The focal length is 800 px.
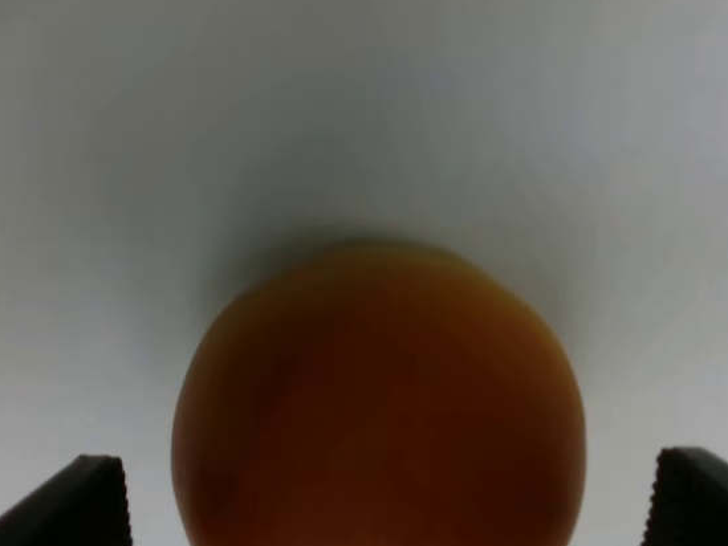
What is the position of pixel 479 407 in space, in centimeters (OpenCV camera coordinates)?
(1.8, 2.1, 12.7)

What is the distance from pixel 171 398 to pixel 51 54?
0.08 m

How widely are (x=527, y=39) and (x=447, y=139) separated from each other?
0.077ft

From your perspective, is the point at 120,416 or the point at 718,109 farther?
the point at 120,416

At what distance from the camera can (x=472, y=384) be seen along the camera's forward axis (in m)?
0.13

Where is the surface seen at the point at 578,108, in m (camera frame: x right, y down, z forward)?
(0.041, -0.032, 0.157)

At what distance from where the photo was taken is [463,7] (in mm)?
151

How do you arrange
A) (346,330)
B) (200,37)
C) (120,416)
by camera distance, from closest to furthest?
(346,330), (200,37), (120,416)

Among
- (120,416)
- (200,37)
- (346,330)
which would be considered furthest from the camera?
(120,416)

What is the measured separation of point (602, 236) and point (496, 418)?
2.25 inches

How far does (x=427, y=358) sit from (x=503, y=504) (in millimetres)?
25

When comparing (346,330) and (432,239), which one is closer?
(346,330)

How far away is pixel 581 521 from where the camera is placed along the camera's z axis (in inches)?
7.61

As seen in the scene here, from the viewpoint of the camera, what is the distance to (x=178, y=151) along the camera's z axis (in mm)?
163

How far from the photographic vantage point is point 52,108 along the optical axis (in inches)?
6.38

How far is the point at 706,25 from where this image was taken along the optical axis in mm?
151

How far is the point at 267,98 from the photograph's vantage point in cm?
15.8

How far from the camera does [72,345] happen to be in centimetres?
18.1

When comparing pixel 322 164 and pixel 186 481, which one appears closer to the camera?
pixel 186 481

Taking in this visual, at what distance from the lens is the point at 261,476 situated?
0.407 feet

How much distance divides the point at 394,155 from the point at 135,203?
0.06m

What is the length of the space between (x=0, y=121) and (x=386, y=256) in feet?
0.28

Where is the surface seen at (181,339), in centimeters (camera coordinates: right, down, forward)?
(-4.1, 1.5, 17.9)
